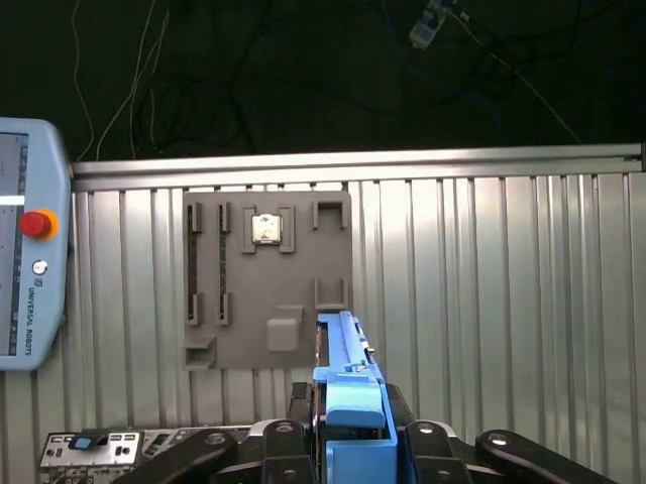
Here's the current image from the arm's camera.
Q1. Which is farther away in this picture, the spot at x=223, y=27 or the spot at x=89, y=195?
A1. The spot at x=223, y=27

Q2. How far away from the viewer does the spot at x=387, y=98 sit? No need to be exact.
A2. 1.3 m

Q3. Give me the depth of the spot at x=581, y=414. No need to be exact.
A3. 0.5 m

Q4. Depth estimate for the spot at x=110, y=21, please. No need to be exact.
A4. 1.3 m

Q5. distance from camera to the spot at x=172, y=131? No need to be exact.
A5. 1.3 m

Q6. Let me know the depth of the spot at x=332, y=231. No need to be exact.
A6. 0.5 m

